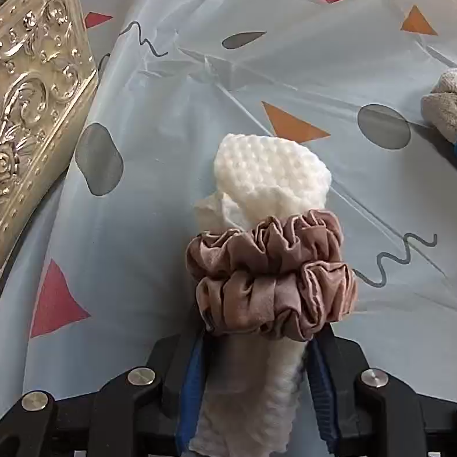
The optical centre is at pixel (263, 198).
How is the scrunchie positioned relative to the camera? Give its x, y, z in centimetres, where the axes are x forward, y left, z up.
(9.7, -0.5, -1.8)

